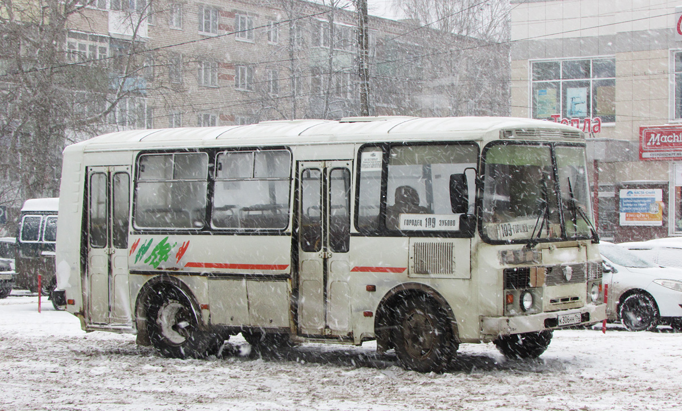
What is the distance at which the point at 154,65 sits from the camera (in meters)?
34.8

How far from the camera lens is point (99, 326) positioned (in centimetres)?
1185

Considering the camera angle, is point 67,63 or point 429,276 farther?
point 67,63

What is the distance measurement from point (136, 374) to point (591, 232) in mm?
5420

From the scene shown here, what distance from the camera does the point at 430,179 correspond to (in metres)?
9.48

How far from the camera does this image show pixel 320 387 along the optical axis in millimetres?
8766

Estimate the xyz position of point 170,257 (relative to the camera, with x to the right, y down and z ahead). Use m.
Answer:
(-2.19, 0.67, 11.26)

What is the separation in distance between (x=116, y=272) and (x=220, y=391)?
3753mm

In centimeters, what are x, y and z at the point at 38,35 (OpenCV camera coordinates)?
(-1130, -635, 3269)

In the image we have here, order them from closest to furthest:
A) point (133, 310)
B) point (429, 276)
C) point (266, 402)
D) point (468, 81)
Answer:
1. point (266, 402)
2. point (429, 276)
3. point (133, 310)
4. point (468, 81)

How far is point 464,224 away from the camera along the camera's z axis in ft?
30.2

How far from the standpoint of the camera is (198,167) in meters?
11.2

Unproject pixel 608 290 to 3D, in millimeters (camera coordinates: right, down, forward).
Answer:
(4442, 1407, 14539)

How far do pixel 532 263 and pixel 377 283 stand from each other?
5.62 feet

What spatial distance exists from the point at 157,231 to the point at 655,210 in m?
22.7

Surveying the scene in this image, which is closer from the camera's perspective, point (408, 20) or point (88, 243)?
point (88, 243)

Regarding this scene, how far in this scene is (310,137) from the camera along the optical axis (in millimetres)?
10445

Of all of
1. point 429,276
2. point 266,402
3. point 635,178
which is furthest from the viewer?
point 635,178

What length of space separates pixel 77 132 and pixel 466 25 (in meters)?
22.4

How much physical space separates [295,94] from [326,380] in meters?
29.3

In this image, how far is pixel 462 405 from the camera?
7.66m

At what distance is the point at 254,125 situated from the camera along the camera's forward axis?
11.2m
